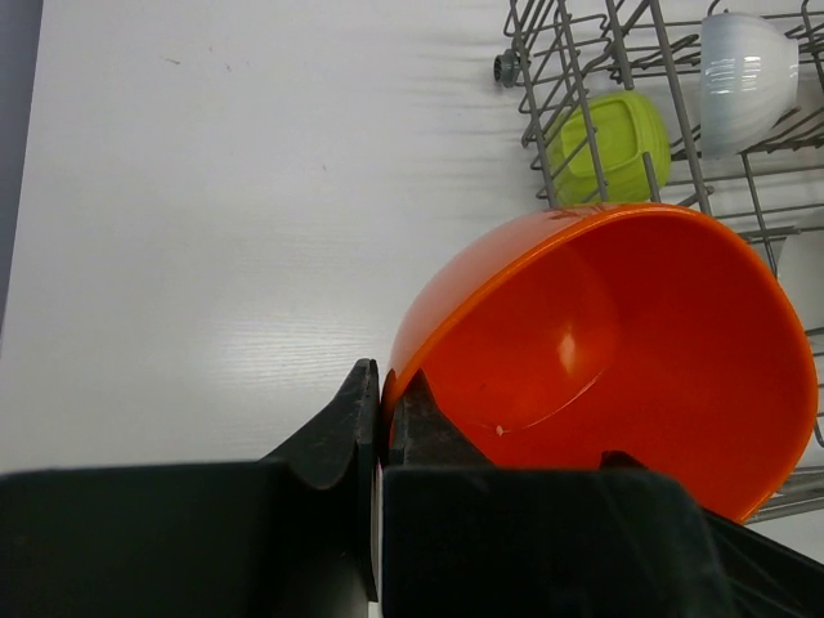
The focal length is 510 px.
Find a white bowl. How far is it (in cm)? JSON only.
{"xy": [748, 58], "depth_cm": 38.4}
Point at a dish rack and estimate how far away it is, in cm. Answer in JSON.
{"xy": [641, 45], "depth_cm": 53.8}
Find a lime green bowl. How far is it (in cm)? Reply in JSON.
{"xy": [627, 121], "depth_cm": 40.3}
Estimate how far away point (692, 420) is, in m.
0.174
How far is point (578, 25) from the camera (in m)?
0.540
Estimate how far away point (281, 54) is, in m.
0.506
